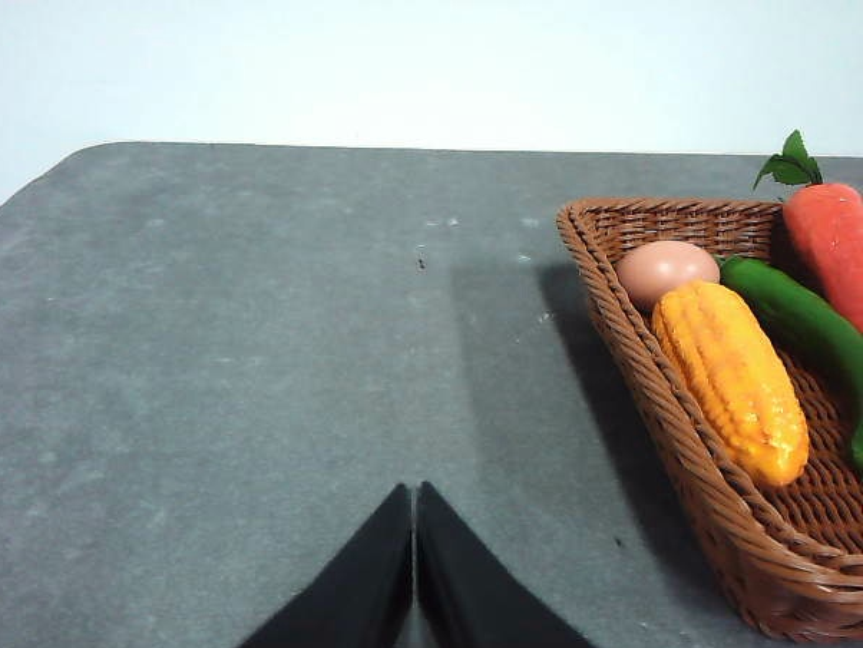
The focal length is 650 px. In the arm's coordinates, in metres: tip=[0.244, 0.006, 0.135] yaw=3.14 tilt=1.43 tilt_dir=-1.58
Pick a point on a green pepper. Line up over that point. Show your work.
Green pepper: pixel (800, 318)
Spot straight below the gripper: below the picture
Error right in the picture ≈ 0.208 m
Error up in the picture ≈ 0.222 m
Picture right, in the arm's axes = (cos(yaw), sin(yaw)) = (cos(3.14), sin(3.14)) = (-1.000, 0.002)
Picture up, in the arm's axes = (-sin(yaw), cos(yaw)) = (-0.002, -1.000)
Move = error right · picture right + error up · picture up = 0.208 · (-1.000, 0.002) + 0.222 · (-0.002, -1.000) = (-0.208, -0.222) m
Goal = tip + move = (0.244, 0.006) + (-0.208, -0.222) = (0.036, -0.216) m
Distance to move = √((-0.208)² + (-0.222)²) = 0.304 m
Already lined up (within 0.02 m)? 0.304 ≥ 0.02, so no
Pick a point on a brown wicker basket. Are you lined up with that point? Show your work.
Brown wicker basket: pixel (690, 472)
Spot straight below the gripper: below the picture
Error right in the picture ≈ 0.092 m
Error up in the picture ≈ 0.077 m
Picture right, in the arm's axes = (cos(yaw), sin(yaw)) = (cos(3.14), sin(3.14)) = (-1.000, 0.002)
Picture up, in the arm's axes = (-sin(yaw), cos(yaw)) = (-0.002, -1.000)
Move = error right · picture right + error up · picture up = 0.092 · (-1.000, 0.002) + 0.077 · (-0.002, -1.000) = (-0.092, -0.077) m
Goal = tip + move = (0.244, 0.006) + (-0.092, -0.077) = (0.152, -0.071) m
Distance to move = √((-0.092)² + (-0.077)²) = 0.120 m
Lined up (within 0.02 m)? 0.120 ≥ 0.02, so no
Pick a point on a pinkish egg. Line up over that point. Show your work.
Pinkish egg: pixel (665, 270)
Spot straight below the gripper: below the picture
Error right in the picture ≈ 0.147 m
Error up in the picture ≈ 0.262 m
Picture right, in the arm's axes = (cos(yaw), sin(yaw)) = (cos(3.14), sin(3.14)) = (-1.000, 0.002)
Picture up, in the arm's axes = (-sin(yaw), cos(yaw)) = (-0.002, -1.000)
Move = error right · picture right + error up · picture up = 0.147 · (-1.000, 0.002) + 0.262 · (-0.002, -1.000) = (-0.148, -0.262) m
Goal = tip + move = (0.244, 0.006) + (-0.148, -0.262) = (0.096, -0.256) m
Distance to move = √((-0.148)² + (-0.262)²) = 0.301 m
Already lined up (within 0.02 m)? 0.301 ≥ 0.02, so no
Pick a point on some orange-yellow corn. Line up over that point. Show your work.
Orange-yellow corn: pixel (733, 377)
Spot straight below the gripper: below the picture
Error right in the picture ≈ 0.132 m
Error up in the picture ≈ 0.137 m
Picture right, in the arm's axes = (cos(yaw), sin(yaw)) = (cos(3.14), sin(3.14)) = (-1.000, 0.002)
Picture up, in the arm's axes = (-sin(yaw), cos(yaw)) = (-0.002, -1.000)
Move = error right · picture right + error up · picture up = 0.132 · (-1.000, 0.002) + 0.137 · (-0.002, -1.000) = (-0.132, -0.137) m
Goal = tip + move = (0.244, 0.006) + (-0.132, -0.137) = (0.112, -0.131) m
Distance to move = √((-0.132)² + (-0.137)²) = 0.190 m
Already lined up (within 0.02 m)? 0.190 ≥ 0.02, so no
